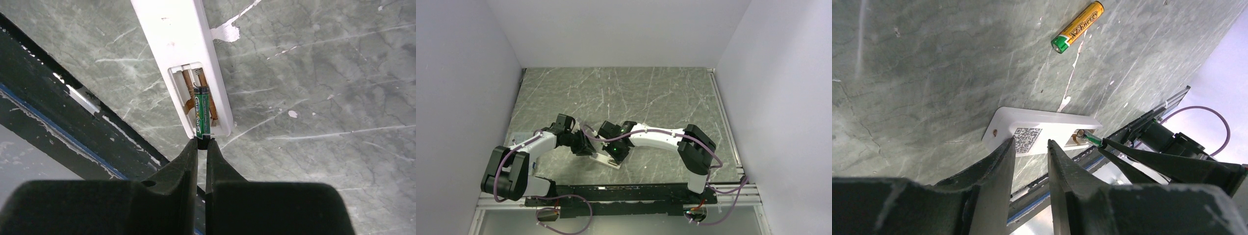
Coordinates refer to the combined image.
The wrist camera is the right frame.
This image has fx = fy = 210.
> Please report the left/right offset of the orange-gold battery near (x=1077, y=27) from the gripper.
right 3.1 cm
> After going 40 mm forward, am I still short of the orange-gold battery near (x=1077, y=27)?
yes
